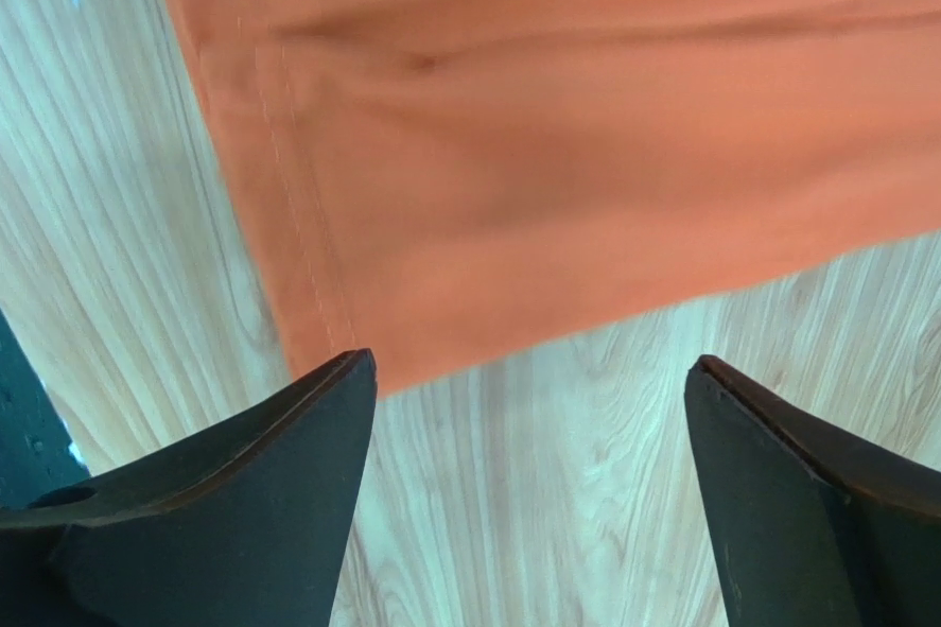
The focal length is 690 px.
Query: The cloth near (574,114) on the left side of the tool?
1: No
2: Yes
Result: 1
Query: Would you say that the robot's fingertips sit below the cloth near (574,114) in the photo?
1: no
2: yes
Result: 2
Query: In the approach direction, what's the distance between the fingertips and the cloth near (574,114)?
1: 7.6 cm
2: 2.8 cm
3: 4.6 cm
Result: 1
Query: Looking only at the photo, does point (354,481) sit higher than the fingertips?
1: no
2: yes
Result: 1
